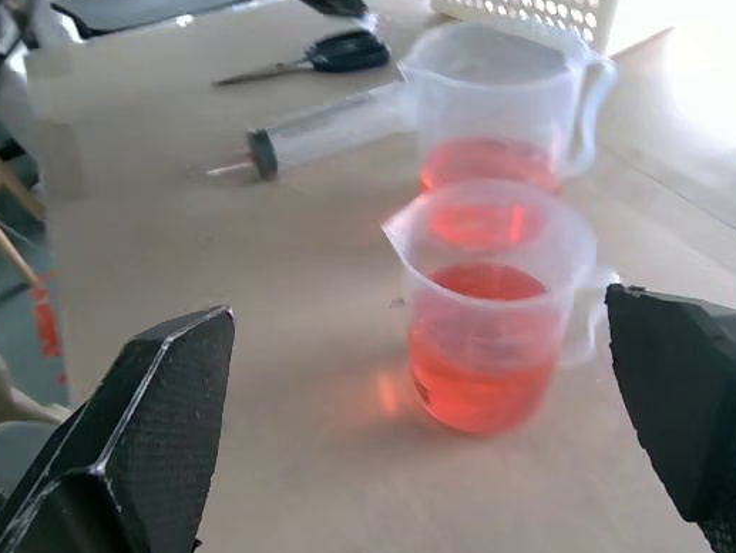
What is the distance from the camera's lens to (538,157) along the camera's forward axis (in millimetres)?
325

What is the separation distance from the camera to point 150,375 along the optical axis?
0.070 metres

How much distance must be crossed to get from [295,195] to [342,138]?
57mm

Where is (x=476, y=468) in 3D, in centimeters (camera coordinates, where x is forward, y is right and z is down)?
(25.2, 4.9, 8.7)

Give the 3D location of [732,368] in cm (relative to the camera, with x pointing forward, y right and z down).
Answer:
(6.7, 4.4, 1.1)

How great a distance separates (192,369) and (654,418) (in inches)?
2.75

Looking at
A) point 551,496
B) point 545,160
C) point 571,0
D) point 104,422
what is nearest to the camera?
point 104,422

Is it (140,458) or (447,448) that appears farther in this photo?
(447,448)

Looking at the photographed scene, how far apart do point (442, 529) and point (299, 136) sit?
28.6cm

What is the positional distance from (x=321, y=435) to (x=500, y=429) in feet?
0.276

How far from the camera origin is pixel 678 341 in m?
0.079

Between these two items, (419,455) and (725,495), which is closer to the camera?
(725,495)

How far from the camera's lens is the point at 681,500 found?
0.077 m

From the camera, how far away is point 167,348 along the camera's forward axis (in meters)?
0.075

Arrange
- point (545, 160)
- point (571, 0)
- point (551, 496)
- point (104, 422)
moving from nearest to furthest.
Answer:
point (104, 422), point (551, 496), point (545, 160), point (571, 0)

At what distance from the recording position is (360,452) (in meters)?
0.261

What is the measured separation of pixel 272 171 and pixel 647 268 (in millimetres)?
262

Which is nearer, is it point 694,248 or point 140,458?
point 140,458

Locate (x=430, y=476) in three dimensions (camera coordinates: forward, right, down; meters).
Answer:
(0.250, 0.028, 0.090)

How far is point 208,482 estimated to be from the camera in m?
0.085

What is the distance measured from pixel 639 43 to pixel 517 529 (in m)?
0.503

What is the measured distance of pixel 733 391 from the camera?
0.067 metres

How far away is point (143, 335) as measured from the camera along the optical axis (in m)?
0.080
